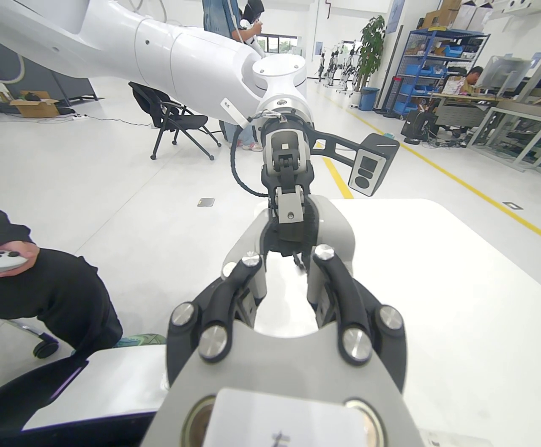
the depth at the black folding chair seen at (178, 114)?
about 2.12 m
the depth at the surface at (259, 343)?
about 0.06 m
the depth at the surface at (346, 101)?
about 5.23 m
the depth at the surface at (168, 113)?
about 1.92 m
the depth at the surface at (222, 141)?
about 2.73 m
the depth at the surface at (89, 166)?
about 1.97 m
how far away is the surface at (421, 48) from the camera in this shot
about 3.73 m
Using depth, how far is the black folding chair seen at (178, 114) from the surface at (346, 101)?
about 4.65 m
